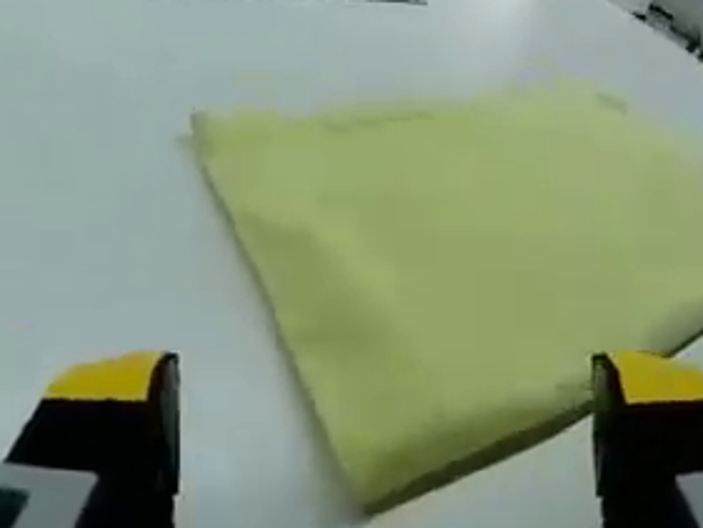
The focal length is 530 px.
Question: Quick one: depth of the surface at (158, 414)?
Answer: 0.091 m

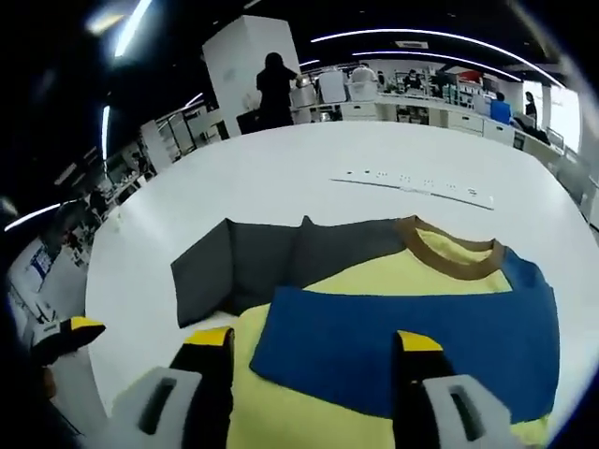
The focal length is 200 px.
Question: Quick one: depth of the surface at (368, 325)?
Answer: 0.143 m

